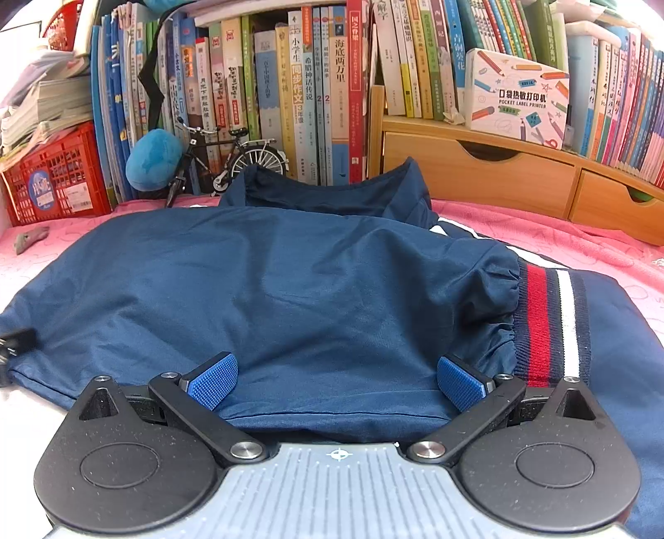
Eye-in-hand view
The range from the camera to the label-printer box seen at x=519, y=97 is 24.3 cm.
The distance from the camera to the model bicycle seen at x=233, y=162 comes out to 33.0 cm.
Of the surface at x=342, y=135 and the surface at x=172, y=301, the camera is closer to the surface at x=172, y=301.
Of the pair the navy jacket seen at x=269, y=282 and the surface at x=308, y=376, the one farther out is the navy jacket seen at x=269, y=282.
